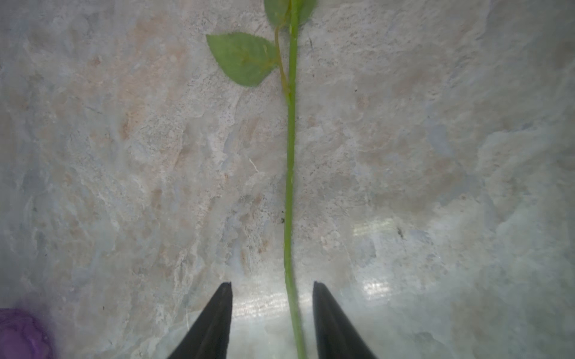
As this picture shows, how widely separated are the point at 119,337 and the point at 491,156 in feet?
1.061

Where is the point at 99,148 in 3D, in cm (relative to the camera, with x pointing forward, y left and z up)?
(18.1, 15.5, 2.6)

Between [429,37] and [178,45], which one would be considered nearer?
[429,37]

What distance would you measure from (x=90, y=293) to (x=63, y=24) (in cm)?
23.6

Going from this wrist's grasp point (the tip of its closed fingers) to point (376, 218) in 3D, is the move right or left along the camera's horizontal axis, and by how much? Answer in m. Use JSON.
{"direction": "right", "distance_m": 0.072}

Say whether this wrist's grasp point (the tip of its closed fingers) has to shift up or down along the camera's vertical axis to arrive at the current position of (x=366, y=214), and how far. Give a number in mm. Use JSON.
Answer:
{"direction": "up", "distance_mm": 28}

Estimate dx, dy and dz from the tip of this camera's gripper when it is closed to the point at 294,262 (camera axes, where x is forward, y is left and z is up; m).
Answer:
(0.055, -0.018, -0.008)

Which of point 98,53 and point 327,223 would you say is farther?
point 98,53

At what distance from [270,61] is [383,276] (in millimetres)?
161

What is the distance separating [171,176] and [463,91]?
21.0 cm

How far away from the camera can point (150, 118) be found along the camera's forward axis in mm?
168

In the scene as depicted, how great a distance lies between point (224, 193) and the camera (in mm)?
158

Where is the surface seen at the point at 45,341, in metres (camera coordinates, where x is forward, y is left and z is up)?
(0.203, 0.230, -0.155)

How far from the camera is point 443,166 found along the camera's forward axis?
12.6 centimetres

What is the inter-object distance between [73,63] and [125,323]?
0.228 metres

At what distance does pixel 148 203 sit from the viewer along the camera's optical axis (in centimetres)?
17.4

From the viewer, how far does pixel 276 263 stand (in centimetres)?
15.3

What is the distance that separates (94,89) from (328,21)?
0.659ft

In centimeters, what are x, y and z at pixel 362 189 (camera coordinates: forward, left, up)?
(13.7, -6.2, -0.7)

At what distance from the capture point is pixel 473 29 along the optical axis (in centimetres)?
11.8

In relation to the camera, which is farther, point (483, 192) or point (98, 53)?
point (98, 53)

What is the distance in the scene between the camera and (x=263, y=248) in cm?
15.4

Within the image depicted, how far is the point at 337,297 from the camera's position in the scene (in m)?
0.145

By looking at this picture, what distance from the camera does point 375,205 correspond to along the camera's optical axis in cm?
13.6

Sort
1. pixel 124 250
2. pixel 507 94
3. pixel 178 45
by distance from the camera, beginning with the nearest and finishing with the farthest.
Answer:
pixel 507 94, pixel 178 45, pixel 124 250

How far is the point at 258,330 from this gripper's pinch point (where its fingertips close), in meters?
0.090

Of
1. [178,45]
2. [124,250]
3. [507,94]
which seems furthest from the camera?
[124,250]
